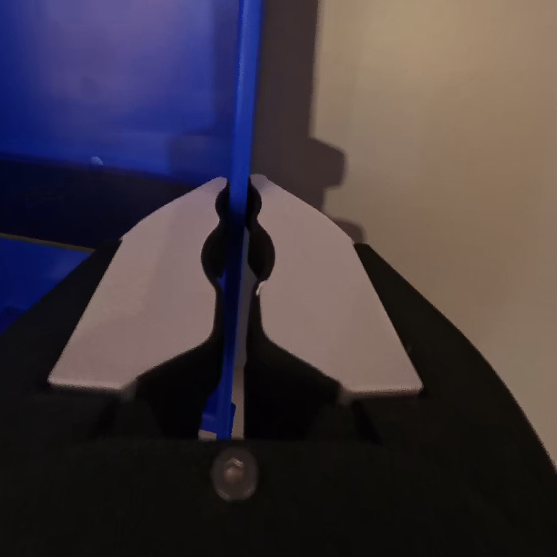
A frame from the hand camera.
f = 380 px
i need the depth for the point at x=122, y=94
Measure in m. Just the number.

0.182

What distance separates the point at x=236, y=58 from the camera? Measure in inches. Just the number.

6.6

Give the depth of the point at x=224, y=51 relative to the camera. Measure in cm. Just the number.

16.7

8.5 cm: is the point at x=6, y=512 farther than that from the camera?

no

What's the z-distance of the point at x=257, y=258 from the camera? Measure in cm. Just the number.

10.6

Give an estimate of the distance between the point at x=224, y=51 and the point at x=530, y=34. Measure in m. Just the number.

0.133

